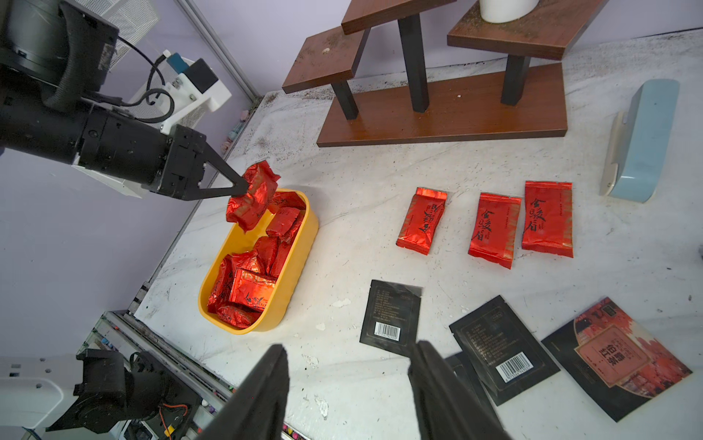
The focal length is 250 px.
Q: Along the approach direction, how far must the gripper still advance to reach the red sachet seen at x=547, y=196 in millimeters? Number only.
A: 264
Q: What is the depth gap between the gripper fingertips and the yellow box seen at x=284, y=288, along the approach direction only in millimeters? Number only.
A: 249
Q: Give the straight-line distance between the red tea bag seen at x=426, y=209 and the tool tip. I need it in millimeters. Number only.
A: 341
Q: Relative to the gripper, how far over to the left or right is the yellow box seen at x=284, y=288 in millimeters? Number only. Use signs: + is right.
A: -105
Q: Left or right: where is the red sachet seen at x=547, y=196 relative to the jaws?
A: right
